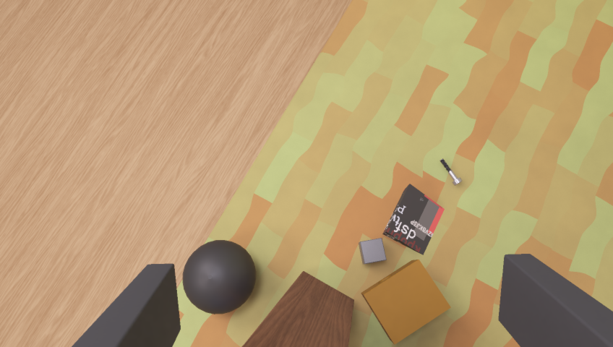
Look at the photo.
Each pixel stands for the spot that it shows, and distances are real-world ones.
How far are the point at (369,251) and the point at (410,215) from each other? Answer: Around 54 mm
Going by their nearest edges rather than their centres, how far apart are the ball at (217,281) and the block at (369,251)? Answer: Around 102 mm
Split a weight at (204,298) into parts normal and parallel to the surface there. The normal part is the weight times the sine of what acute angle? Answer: Around 55 deg
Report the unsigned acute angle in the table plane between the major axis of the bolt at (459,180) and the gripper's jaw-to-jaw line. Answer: Around 60 deg
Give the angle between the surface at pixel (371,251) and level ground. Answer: Around 0 deg
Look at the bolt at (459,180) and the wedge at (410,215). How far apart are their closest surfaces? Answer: Around 26 mm
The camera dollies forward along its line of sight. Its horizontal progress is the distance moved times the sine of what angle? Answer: Around 13 deg
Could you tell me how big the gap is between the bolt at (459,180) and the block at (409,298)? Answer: Around 88 mm
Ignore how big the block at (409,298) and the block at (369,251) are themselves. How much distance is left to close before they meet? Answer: Around 14 mm
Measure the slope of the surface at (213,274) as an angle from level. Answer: Around 8 deg
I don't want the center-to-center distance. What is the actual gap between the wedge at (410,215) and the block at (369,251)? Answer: Around 6 mm
